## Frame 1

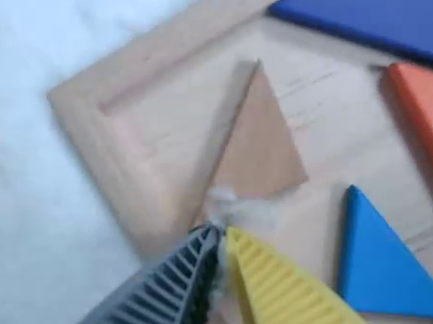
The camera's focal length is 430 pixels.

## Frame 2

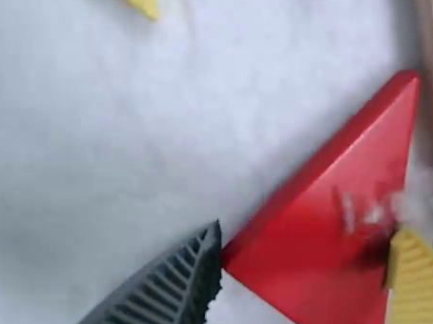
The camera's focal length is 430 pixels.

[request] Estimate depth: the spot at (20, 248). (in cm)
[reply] Maybe 13.1 cm.
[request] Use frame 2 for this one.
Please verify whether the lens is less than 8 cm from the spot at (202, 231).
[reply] No
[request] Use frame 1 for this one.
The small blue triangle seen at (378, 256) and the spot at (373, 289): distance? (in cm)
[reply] The distance is about 0.9 cm.
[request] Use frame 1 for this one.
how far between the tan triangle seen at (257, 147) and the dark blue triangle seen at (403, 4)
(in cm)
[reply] ~5.2 cm
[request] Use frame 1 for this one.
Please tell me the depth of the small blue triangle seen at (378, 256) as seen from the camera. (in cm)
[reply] 11.7 cm, roughly.
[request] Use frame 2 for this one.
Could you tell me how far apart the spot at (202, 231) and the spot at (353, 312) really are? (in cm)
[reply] Estimated: 5.0 cm.
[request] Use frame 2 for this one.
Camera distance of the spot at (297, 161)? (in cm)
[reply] 11.7 cm.
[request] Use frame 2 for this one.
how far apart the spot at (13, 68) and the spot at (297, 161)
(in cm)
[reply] About 7.7 cm apart.
